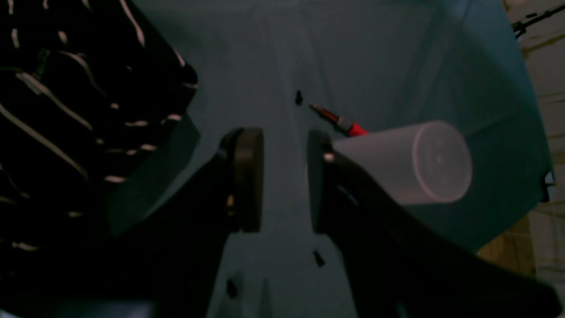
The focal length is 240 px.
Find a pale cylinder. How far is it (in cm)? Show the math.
Pixel: (406, 163)
Edge pixels: (396, 128), (411, 205)
Span in pixels = sqrt((411 - 396)**2 + (205 - 128)**2) = 78 px
True span ~ 6.5 cm
Depth = focal length * true span / span in pixels = 240 * 6.5 / 78 = 20.0 cm
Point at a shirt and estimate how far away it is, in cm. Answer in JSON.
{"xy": [66, 110], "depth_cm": 19.0}
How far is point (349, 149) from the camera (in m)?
0.234
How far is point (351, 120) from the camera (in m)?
0.325
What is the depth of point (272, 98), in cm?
28.2
